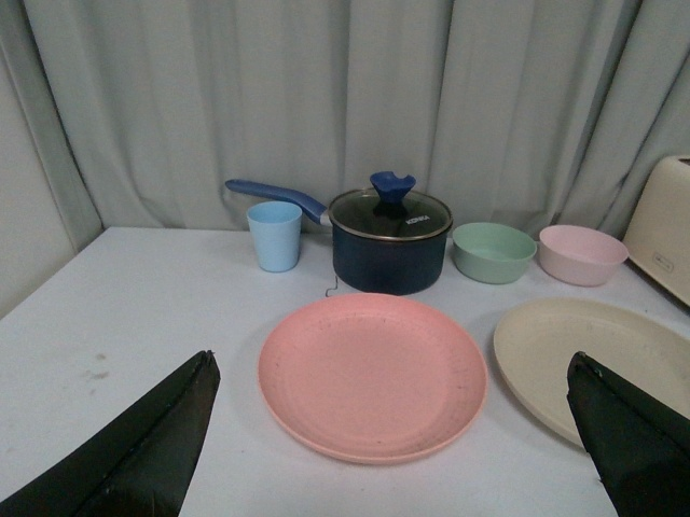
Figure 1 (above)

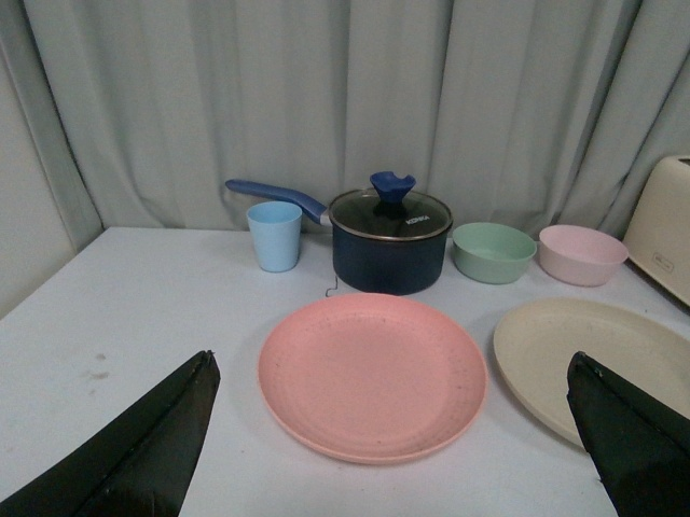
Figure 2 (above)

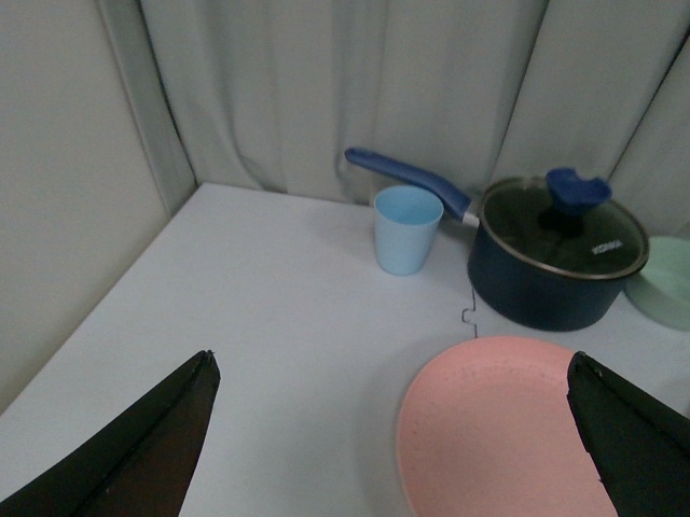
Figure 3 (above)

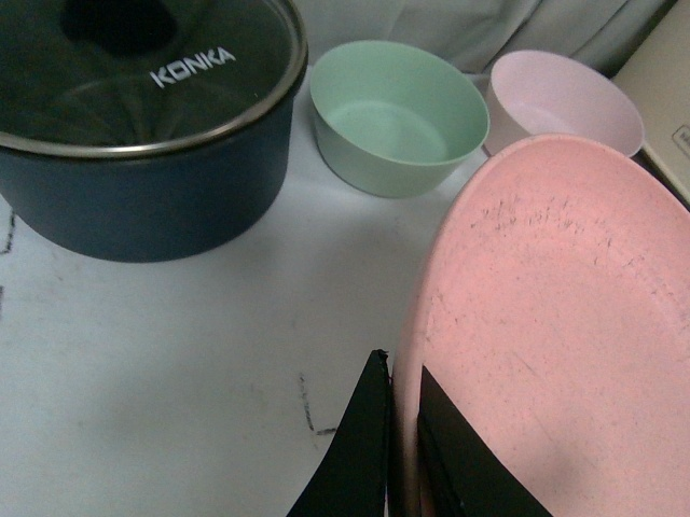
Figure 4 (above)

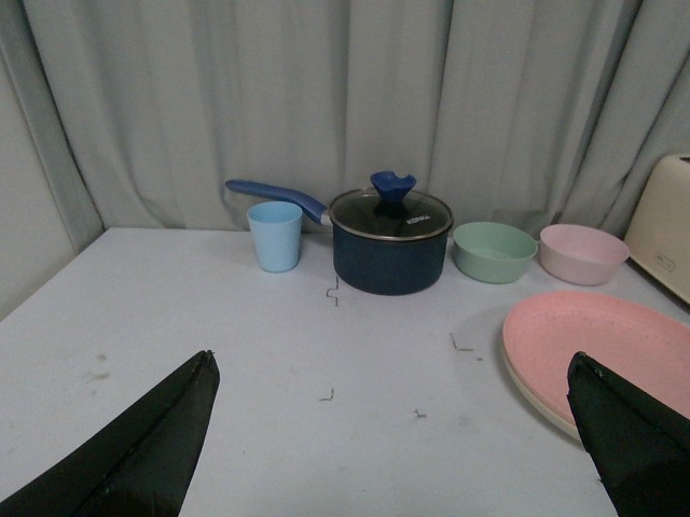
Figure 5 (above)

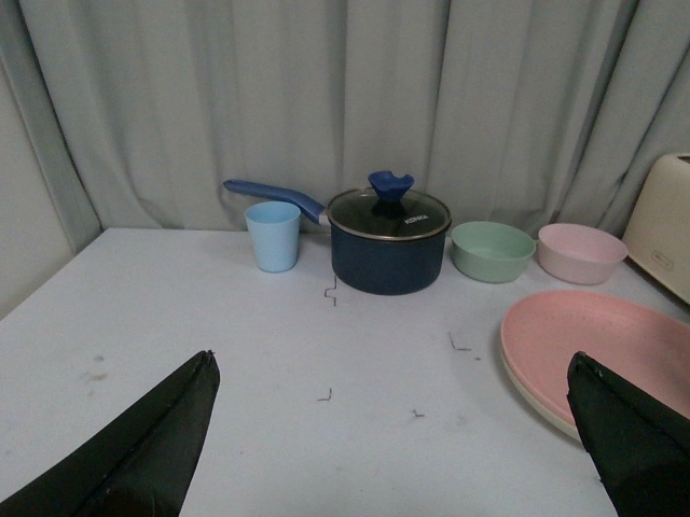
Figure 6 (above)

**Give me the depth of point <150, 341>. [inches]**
19.4 in

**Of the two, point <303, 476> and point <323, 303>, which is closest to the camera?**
point <303, 476>

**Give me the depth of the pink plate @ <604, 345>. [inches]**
19.1 in

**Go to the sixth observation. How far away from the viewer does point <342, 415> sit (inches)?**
15.9 in

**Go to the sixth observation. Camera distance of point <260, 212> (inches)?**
24.3 in

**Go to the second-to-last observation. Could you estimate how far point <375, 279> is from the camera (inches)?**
22.2 in

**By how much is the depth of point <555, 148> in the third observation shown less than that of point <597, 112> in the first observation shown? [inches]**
5.2 in

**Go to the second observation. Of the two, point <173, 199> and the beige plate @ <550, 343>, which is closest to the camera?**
the beige plate @ <550, 343>

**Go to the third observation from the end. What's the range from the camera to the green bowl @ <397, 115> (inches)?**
13.0 in

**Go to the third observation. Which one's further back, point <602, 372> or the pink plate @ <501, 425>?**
the pink plate @ <501, 425>

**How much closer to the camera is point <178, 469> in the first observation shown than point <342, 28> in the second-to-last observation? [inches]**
18.1 in

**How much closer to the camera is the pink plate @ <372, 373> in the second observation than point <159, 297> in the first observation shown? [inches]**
4.5 in

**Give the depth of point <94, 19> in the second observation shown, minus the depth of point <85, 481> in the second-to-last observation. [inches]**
18.7 in

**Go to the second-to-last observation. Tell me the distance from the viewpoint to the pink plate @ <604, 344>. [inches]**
19.2 in

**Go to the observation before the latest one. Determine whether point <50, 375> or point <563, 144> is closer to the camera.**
point <50, 375>

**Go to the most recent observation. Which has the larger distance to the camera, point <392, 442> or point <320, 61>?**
point <320, 61>

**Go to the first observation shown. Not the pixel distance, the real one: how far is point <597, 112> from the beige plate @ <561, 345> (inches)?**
13.7 in

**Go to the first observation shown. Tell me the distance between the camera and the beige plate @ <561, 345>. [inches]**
19.3 in

